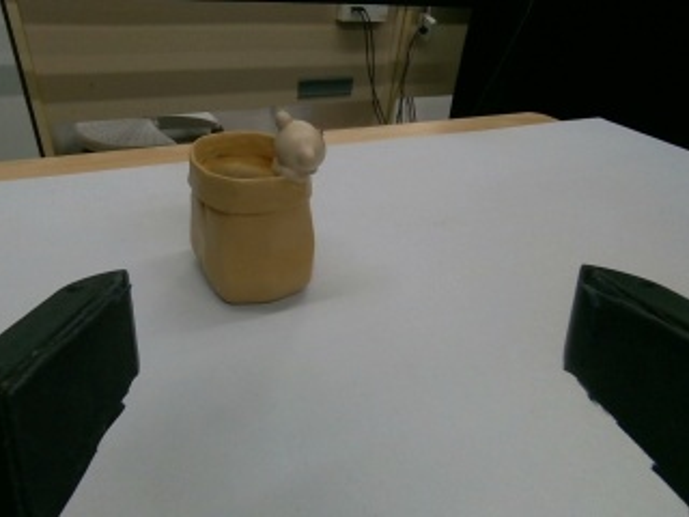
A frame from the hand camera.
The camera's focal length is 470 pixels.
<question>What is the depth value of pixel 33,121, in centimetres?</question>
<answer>Its depth is about 118.1cm.</answer>
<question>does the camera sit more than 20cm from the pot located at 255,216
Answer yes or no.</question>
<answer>yes</answer>
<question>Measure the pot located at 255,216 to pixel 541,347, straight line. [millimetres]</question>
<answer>They're about 176mm apart.</answer>
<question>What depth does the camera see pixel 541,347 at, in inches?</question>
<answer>Around 10.8in.</answer>
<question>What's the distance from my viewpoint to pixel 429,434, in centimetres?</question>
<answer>I'd say 21.6cm.</answer>
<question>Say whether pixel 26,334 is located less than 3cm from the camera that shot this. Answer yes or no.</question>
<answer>no</answer>
